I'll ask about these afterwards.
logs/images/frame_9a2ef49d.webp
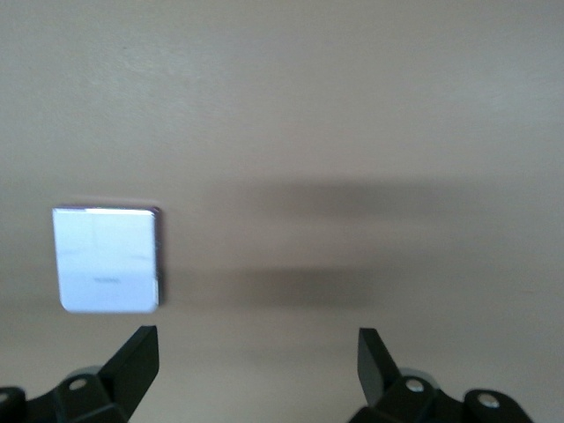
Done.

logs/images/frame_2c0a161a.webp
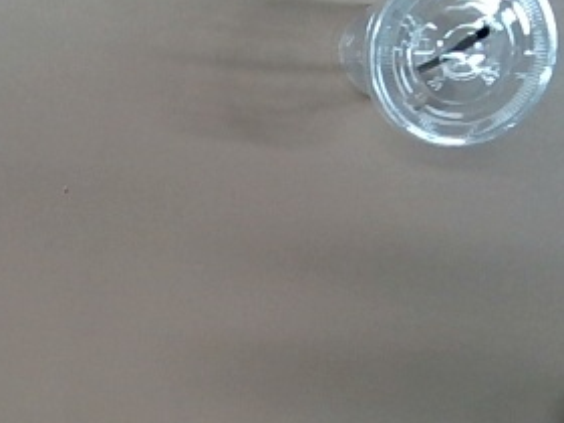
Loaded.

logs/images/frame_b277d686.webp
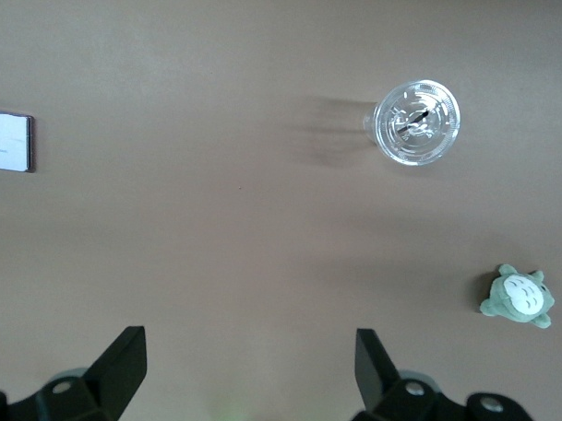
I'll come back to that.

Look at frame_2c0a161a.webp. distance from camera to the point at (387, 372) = 24.6 in.
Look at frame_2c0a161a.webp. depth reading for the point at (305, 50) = 22.1 in.
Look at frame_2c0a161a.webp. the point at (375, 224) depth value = 23.5 in.
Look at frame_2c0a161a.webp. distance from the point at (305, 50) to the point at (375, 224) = 5.4 in.
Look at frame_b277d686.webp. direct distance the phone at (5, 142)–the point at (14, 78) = 3.8 in.
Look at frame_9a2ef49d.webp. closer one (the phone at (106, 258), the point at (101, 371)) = The point at (101, 371).
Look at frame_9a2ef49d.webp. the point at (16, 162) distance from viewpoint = 10.3 in.
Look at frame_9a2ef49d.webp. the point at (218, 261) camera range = 11.3 in.
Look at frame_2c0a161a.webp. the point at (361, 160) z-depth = 23.1 in.
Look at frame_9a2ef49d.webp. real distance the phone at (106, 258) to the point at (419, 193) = 10.2 in.
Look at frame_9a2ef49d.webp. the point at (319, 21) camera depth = 10.0 in.
